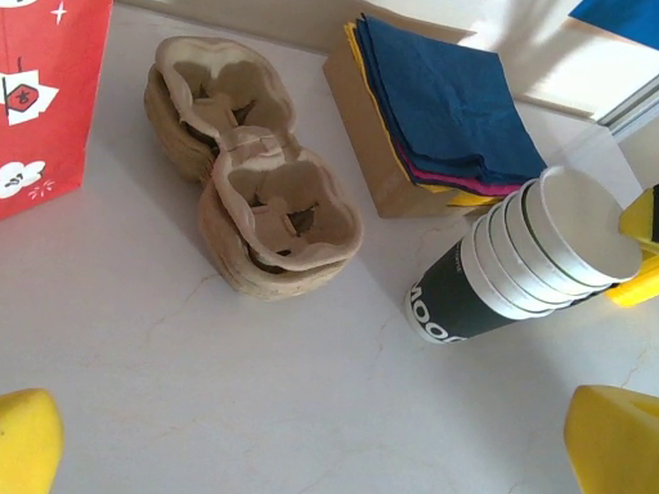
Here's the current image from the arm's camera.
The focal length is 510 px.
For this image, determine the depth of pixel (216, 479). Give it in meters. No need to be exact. 0.33 m or so.
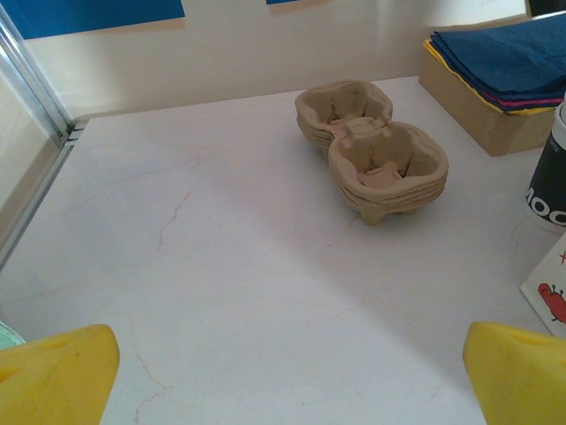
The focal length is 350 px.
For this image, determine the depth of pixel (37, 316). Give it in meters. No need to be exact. 0.34 m or so.
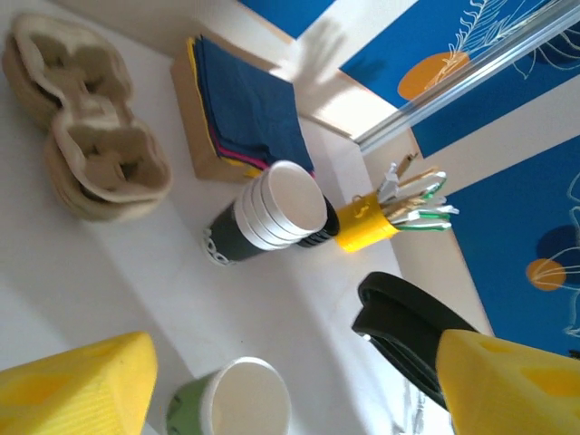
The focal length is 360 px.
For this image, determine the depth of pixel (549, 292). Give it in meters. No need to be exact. 0.67 m or so.
